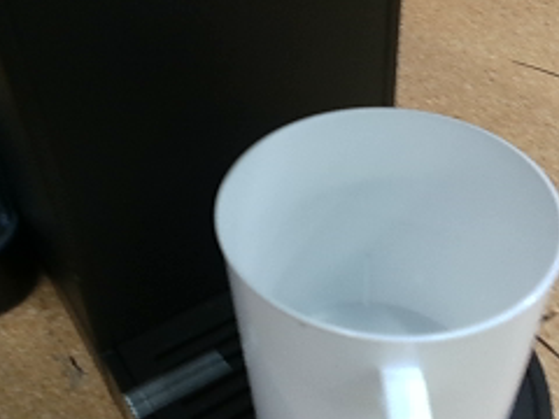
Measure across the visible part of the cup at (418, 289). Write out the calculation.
Physical span ≈ 6.1 cm
Edge pixels: (231, 289), (548, 289)
Span in the image = 548 - 231 = 317 px
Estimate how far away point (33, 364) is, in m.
0.264
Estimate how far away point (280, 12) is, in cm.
19.3
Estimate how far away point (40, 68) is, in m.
0.166
